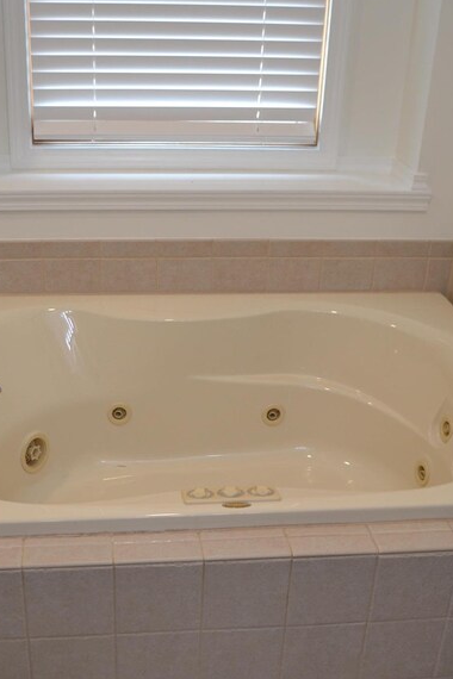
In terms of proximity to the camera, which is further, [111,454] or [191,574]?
[111,454]

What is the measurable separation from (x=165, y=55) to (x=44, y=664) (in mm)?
1601

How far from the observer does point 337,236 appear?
2.53 meters

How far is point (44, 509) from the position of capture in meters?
1.62

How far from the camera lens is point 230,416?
2.49 meters

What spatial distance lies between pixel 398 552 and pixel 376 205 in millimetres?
1161

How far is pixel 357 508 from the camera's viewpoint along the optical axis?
1668 millimetres

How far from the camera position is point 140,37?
2.44 meters

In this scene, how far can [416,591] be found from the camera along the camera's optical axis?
166cm

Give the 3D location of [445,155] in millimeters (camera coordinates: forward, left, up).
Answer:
(2496, -589, 493)

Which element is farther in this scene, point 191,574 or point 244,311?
point 244,311

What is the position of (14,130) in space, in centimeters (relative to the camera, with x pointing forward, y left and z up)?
(245, 56, 55)

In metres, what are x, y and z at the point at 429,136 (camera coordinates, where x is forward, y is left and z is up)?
(2.47, -0.54, 0.54)

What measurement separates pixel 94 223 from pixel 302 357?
0.67m

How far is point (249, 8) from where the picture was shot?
246 cm

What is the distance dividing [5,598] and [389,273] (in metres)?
1.49

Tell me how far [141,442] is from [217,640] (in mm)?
881

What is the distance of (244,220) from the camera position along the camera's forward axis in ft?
8.14

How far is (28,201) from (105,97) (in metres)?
0.37

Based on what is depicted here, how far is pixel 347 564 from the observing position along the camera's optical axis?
1.61 m

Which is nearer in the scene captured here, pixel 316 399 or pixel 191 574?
pixel 191 574
